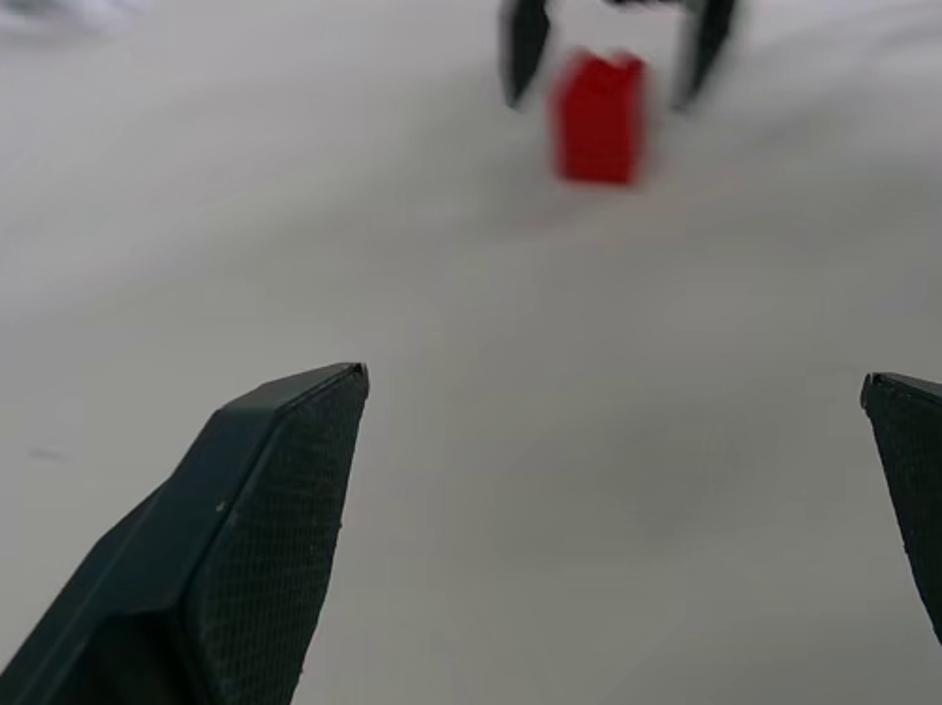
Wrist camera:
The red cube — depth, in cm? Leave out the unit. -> 27.4
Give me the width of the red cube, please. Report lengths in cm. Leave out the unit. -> 3.4
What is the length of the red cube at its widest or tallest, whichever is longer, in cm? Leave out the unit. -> 4.8
